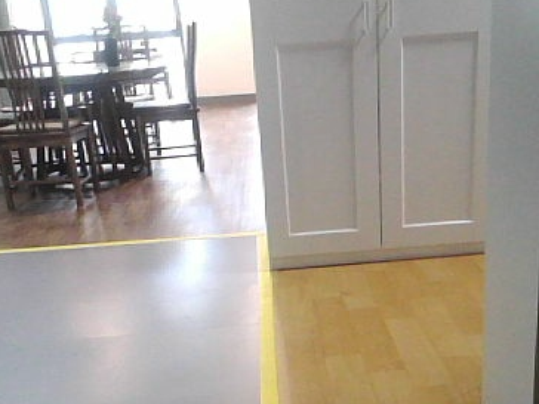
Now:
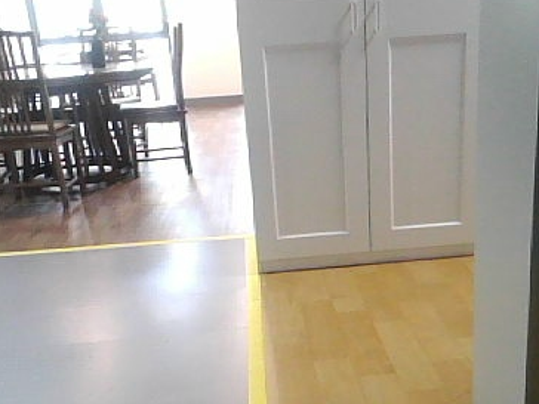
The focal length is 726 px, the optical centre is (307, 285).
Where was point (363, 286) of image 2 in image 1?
[374, 283]
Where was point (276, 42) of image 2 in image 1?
[288, 40]
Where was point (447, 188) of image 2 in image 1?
[458, 187]
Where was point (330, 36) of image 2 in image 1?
[343, 34]
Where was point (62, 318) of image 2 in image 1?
[76, 314]
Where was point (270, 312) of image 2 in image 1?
[281, 309]
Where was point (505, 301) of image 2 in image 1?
[515, 297]
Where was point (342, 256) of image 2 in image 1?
[353, 254]
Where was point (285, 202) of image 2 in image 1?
[296, 199]
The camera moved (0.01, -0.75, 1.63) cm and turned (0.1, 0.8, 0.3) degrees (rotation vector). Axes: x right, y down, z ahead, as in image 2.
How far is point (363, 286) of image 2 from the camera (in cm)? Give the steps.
Match in image 1: (374, 283)
Lens distortion: small
Corrected for the turn = (374, 283) rotated by (-0.1, -0.8, -0.3) degrees = (364, 284)
Shift in y = 284 − 286 = -2 px, too small to triangulate
Depth ≈ 251.1 cm
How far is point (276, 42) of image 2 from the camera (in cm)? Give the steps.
Match in image 1: (288, 40)
Lens distortion: small
Corrected for the turn = (288, 40) rotated by (-0.1, -0.8, -0.3) degrees = (277, 41)
Shift in x = 277 − 276 = 1 px, too small to triangulate
Depth ≈ 240.1 cm
